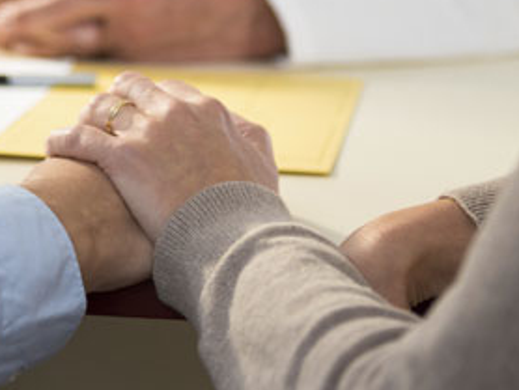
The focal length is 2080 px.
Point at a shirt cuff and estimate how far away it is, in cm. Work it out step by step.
Location: (23, 278)
Edge pixels: (10, 187), (36, 362)
Apparent size = √((36 − 10)² + (362 − 187)²) = 177 px
Actual size ≈ 10.1 cm
Depth = focal length × actual size ÷ apparent size = 2080 × 10.1 ÷ 177 = 118.7 cm
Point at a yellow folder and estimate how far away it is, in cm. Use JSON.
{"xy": [245, 92], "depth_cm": 151.2}
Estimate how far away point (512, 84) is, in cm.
155.2
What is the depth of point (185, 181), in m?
1.23
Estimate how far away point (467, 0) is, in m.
1.65
